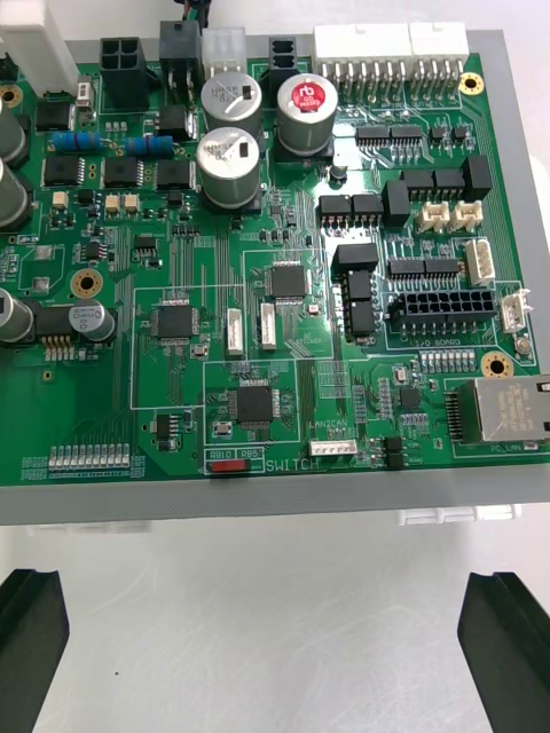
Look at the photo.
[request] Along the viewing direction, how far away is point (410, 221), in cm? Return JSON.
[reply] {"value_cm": 13.8}
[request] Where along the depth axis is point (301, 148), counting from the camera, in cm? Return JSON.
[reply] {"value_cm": 13.6}
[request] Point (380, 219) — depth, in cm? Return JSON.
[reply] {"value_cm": 13.6}
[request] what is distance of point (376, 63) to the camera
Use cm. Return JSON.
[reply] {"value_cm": 14.1}
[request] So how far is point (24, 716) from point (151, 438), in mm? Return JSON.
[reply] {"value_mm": 62}
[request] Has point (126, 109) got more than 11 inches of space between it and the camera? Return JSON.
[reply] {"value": false}
